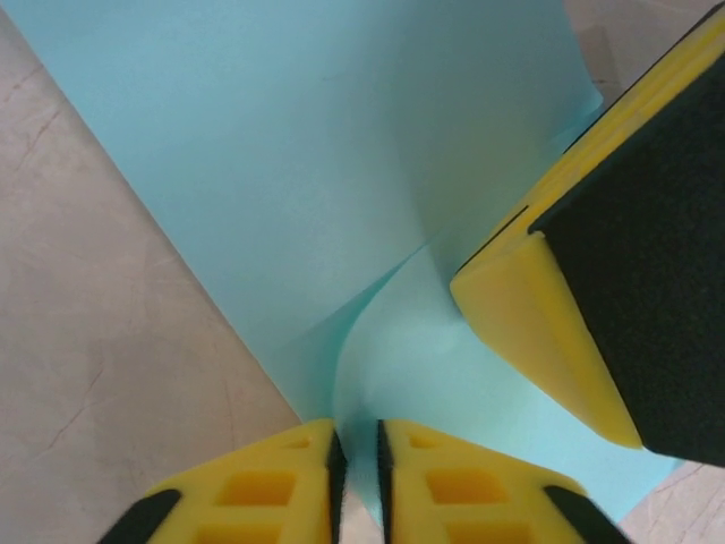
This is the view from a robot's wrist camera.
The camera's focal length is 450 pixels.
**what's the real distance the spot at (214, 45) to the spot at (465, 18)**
0.050 m

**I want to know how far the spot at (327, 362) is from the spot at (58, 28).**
0.075 m

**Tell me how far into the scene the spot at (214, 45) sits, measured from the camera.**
0.078 m

